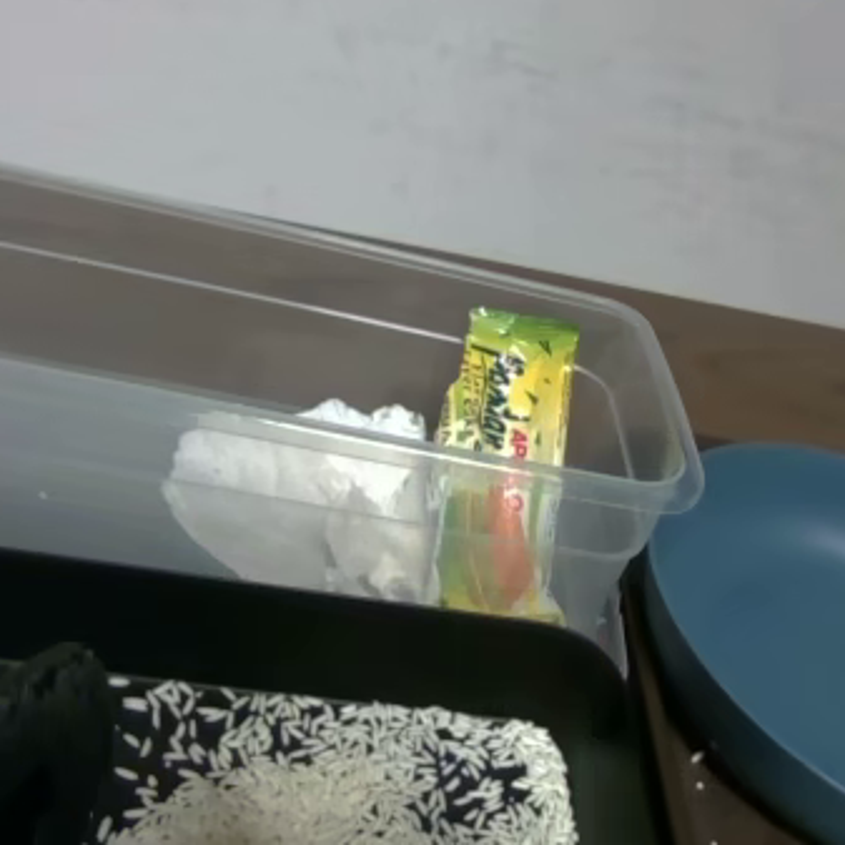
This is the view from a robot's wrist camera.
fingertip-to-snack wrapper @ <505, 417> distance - 22.9 cm
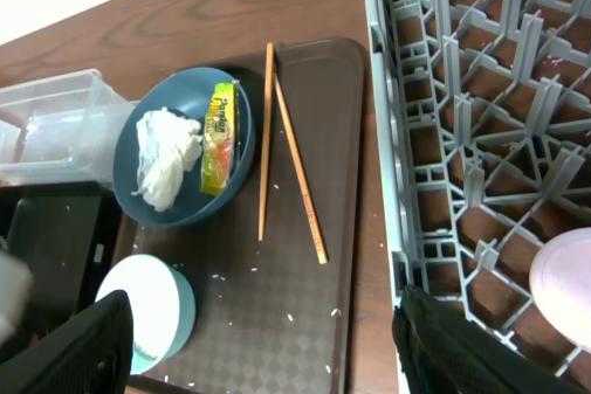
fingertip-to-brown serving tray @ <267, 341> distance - 29.7 cm
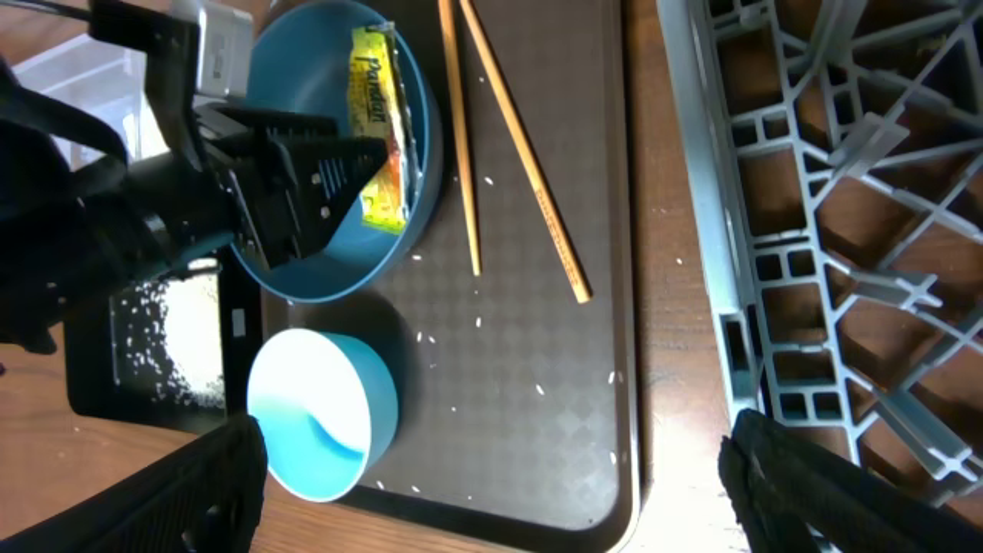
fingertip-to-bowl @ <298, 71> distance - 35.9 cm
